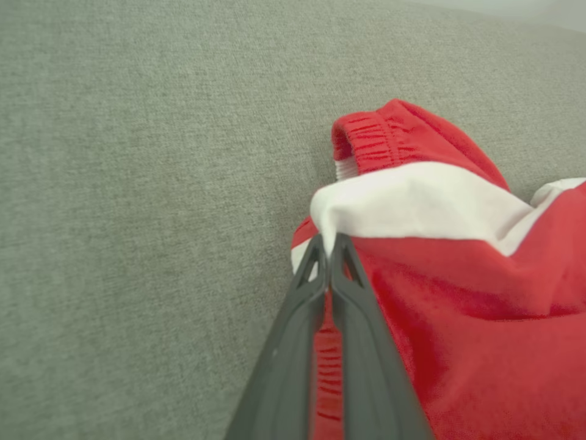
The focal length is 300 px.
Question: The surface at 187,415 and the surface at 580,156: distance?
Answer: ~11.4 inches

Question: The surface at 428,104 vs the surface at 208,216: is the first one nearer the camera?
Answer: no

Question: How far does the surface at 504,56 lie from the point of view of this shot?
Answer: ~8.7 inches

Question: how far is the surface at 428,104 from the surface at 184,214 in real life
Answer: ~5.9 inches

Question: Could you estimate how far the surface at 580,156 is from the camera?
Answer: ~7.8 inches

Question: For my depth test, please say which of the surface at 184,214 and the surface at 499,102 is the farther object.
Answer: the surface at 499,102

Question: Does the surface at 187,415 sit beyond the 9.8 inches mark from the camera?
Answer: no

